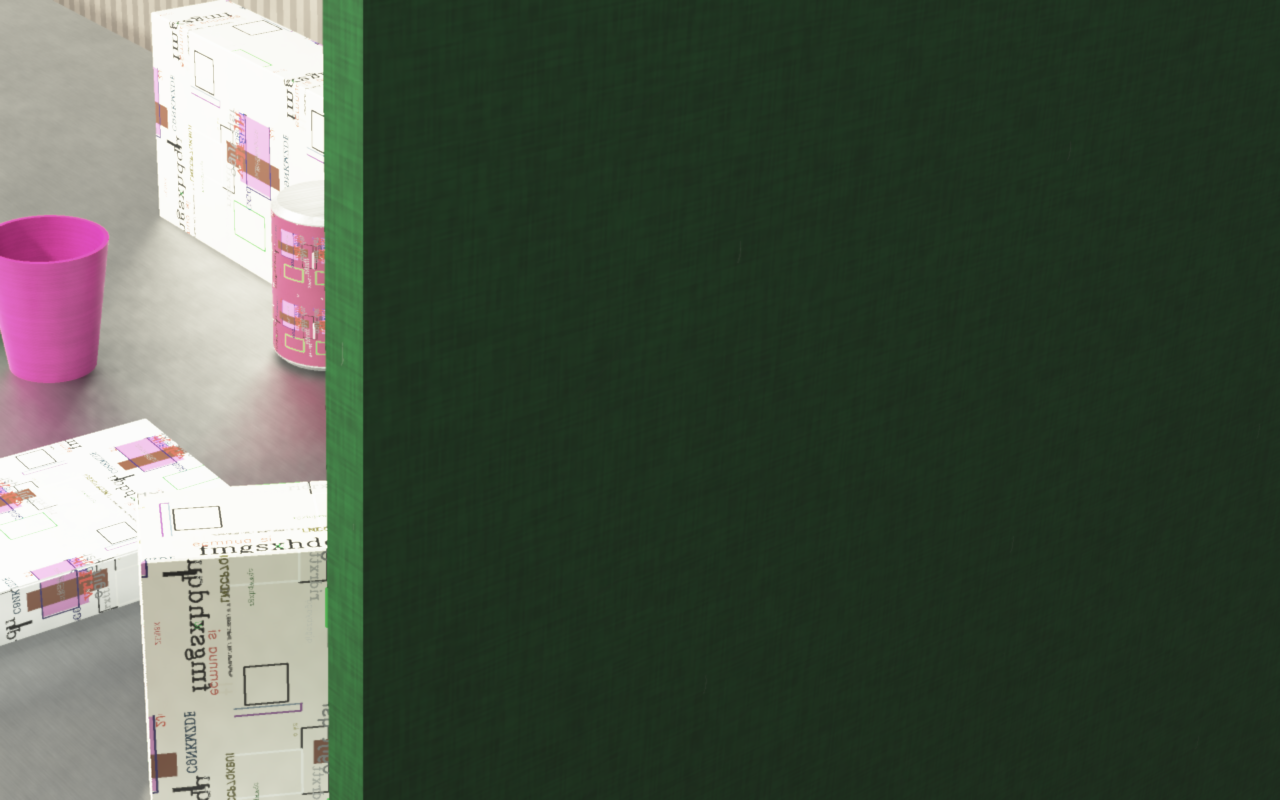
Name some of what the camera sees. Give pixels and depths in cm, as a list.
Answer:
- cup [52, 295]: 146.1 cm

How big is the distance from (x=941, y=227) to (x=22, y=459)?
677 millimetres

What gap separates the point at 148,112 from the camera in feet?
6.411

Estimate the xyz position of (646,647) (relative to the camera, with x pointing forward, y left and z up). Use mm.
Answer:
(839, -2, -90)

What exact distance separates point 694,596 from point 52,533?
1.777 feet

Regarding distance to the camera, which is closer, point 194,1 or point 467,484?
point 467,484

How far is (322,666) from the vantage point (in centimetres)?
104.4

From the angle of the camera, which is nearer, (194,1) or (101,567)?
(101,567)

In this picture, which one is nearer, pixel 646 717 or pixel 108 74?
pixel 646 717

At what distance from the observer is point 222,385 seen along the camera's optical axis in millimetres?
1507

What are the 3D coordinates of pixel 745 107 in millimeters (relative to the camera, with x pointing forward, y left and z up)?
(766, -35, 97)

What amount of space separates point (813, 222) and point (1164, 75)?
0.197 m

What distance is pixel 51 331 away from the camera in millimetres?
1476

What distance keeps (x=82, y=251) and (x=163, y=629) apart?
56.2 centimetres

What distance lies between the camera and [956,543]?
3.117 ft

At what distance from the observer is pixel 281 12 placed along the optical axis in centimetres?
225.4

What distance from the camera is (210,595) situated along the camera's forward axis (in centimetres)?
101.5

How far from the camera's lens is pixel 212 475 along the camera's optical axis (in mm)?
1334
